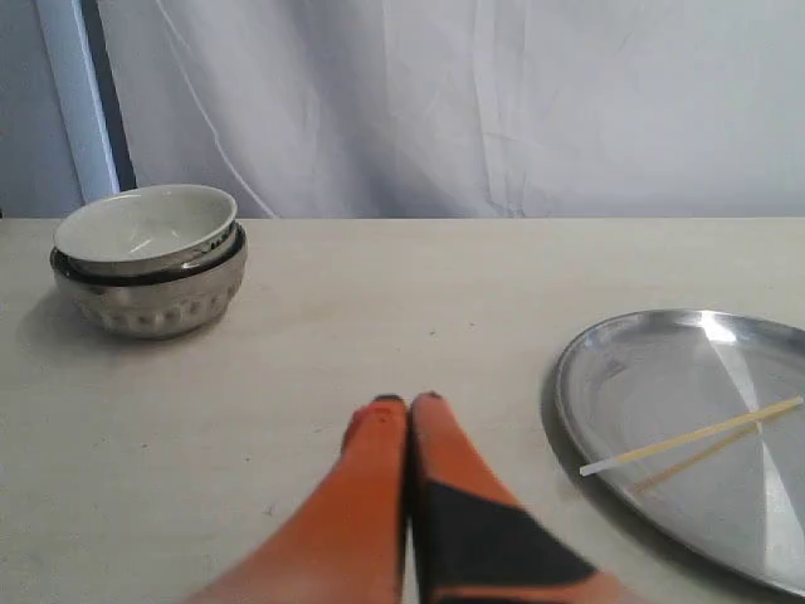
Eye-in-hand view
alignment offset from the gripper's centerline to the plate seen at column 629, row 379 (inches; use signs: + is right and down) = [+6.5, +6.2]
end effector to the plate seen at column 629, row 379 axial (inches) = 11.6
